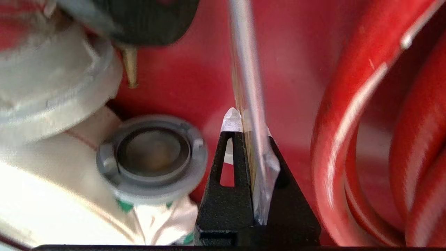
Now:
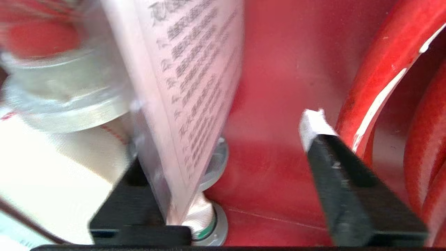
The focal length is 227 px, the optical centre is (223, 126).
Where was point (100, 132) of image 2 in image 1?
[67, 138]
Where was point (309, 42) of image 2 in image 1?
[288, 36]
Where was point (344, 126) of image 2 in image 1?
[321, 129]
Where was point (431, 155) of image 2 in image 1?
[417, 159]
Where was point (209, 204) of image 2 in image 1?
[195, 207]
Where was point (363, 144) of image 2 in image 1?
[344, 148]
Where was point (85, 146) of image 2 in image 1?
[49, 155]
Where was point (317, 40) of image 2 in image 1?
[296, 34]
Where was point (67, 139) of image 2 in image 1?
[27, 148]
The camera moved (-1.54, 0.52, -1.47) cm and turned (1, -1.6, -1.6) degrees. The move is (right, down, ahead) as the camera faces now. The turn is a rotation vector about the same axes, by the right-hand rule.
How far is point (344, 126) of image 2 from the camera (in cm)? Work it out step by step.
Match in image 1: (321, 129)
Lens distortion: small
With the camera's turn undone = (321, 129) rotated by (-1, 1.6, 1.6) degrees = (328, 136)
Parallax in x = 328 - 344 = -16 px
Pixels from centre = 328 - 223 = 105 px
Depth = (focal length · move right - pixels from centre · move ahead) / parallax = (227 · (-1.54) - 105 · (-1.47)) / (-16) = (-349.58 - (-154.35)) / (-16) = -195.23 / (-16) = 12.2 cm
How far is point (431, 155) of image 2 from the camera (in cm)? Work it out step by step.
Match in image 1: (417, 159)
Lens distortion: small
With the camera's turn undone = (417, 159) rotated by (-1, 1.6, 1.6) degrees = (428, 170)
Parallax in y = 170 - 155 = 15 px
Pixels from centre = 170 - 126 = 44 px
Depth = (focal length · move down - pixels from centre · move ahead) / parallax = (227 · 0.52 - 44 · (-1.47)) / 15 = (118.04 - (-64.68)) / 15 = 182.72 / 15 = 12.2 cm
